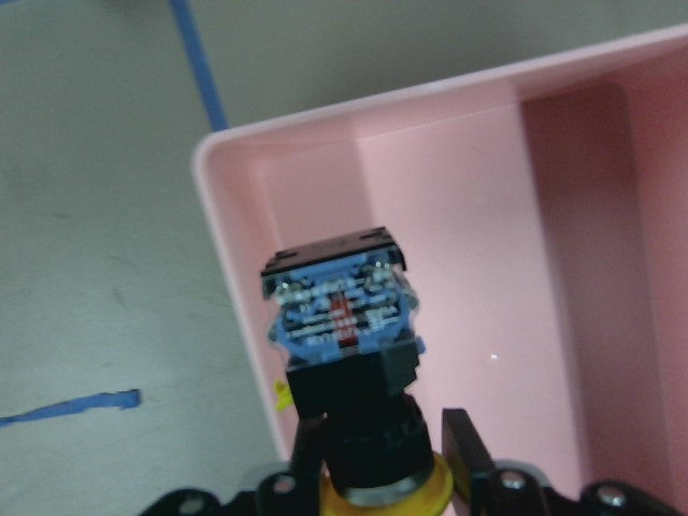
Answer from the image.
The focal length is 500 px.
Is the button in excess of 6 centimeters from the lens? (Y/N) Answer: Y.
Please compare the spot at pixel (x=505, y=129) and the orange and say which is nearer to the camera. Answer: No orange in view.
